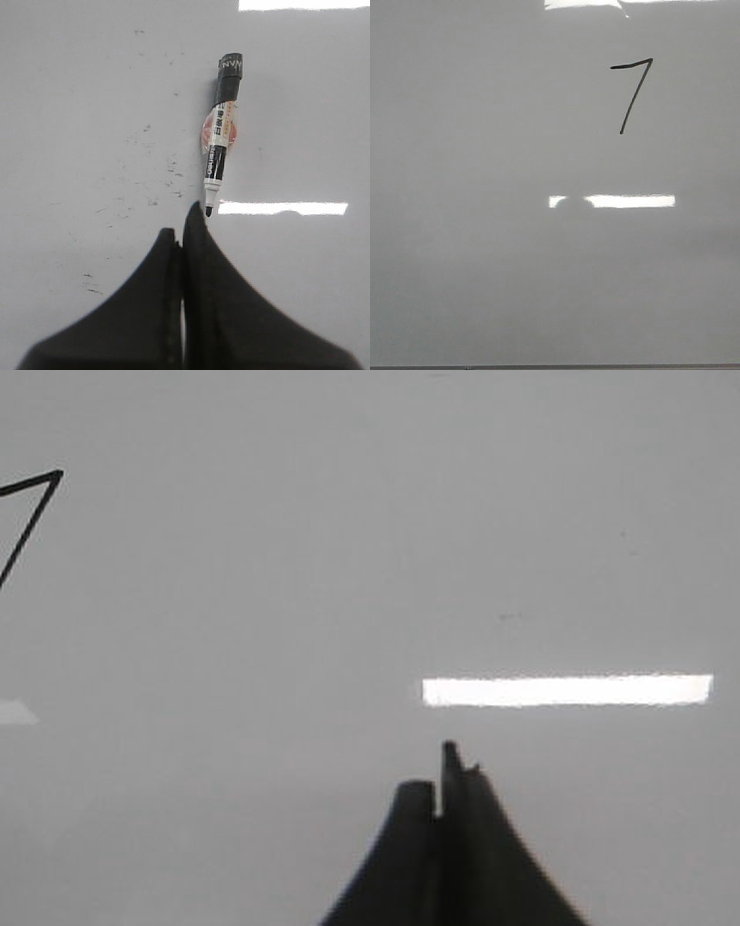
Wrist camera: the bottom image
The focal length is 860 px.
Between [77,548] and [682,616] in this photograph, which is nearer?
[682,616]

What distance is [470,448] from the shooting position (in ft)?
1.10

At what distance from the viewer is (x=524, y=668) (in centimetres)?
32.4

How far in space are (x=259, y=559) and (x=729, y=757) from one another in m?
0.19

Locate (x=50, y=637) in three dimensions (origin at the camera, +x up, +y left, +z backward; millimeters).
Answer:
(5, 128, -362)

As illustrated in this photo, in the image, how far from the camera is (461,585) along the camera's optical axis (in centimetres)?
33.1

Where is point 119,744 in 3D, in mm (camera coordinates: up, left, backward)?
(-38, 98, -351)

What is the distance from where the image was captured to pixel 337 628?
339 millimetres

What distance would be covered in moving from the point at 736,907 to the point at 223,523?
0.791ft

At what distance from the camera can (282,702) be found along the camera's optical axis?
13.41 inches

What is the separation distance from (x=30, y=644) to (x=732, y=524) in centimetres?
28.0

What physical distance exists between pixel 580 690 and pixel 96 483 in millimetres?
210

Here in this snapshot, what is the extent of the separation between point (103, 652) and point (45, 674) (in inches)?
0.98

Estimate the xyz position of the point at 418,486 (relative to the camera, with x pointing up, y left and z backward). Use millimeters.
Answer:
(63, -19, -337)

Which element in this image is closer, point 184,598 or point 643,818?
point 643,818

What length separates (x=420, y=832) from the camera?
98 millimetres

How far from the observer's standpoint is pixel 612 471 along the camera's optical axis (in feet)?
1.07

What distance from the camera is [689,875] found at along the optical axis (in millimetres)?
305

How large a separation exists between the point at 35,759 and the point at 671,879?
0.25 metres

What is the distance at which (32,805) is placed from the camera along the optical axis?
0.35 m
